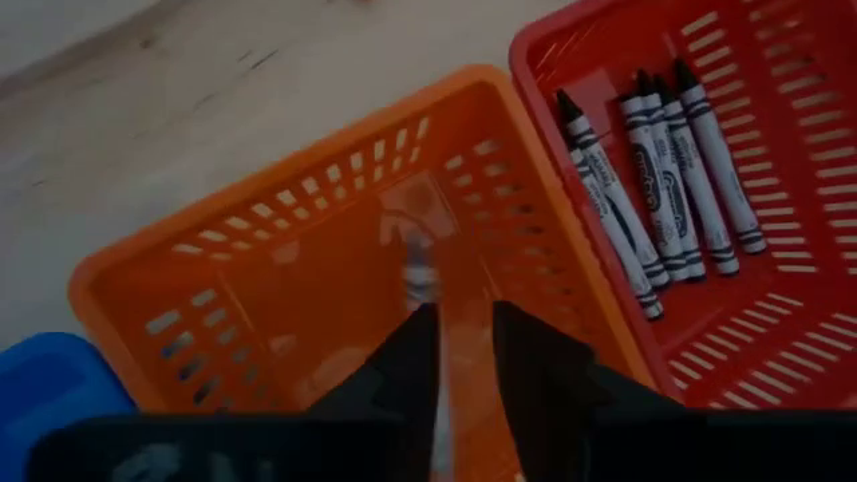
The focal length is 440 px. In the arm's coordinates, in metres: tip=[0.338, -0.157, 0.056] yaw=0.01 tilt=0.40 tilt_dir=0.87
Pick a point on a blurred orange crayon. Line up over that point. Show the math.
Blurred orange crayon: at (423, 268)
Spot straight below the gripper: (417, 288)
Gap right in the picture ≈ 0.002 m
Gap up in the picture ≈ 0.008 m
Picture right, in the arm's axes = (cos(yaw), sin(yaw)) = (cos(0.01), sin(0.01)) = (1.000, 0.010)
Picture up, in the arm's axes = (-sin(yaw), cos(yaw)) = (-0.010, 1.000)
Move = gap right × picture right + gap up × picture up = 0.002 × (1.000, 0.010) + 0.008 × (-0.010, 1.000) = (0.002, 0.008) m
New position = tip + move = (0.338, -0.157) + (0.002, 0.008) = (0.340, -0.149) m
Distance to move = √(0.002² + 0.008²) = 0.008 m
Lined up already (within 0.02 m)? 0.008 < 0.02, so yes
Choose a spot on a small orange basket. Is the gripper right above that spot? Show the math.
Small orange basket: at (268, 283)
Spot straight below the gripper: (417, 288)
Gap right in the picture ≈ -0.054 m
Gap up in the picture ≈ 0.004 m
Picture right, in the arm's axes = (cos(yaw), sin(yaw)) = (cos(0.01), sin(0.01)) = (1.000, 0.010)
Picture up, in the arm's axes = (-sin(yaw), cos(yaw)) = (-0.010, 1.000)
Move = gap right × picture right + gap up × picture up = -0.054 × (1.000, 0.010) + 0.004 × (-0.010, 1.000) = (-0.054, 0.003) m
New position = tip + move = (0.338, -0.157) + (-0.054, 0.003) = (0.284, -0.154) m
Distance to move = √((-0.054)² + 0.003²) = 0.054 m
Lined up (within 0.02 m)? 0.054 ≥ 0.02, so no
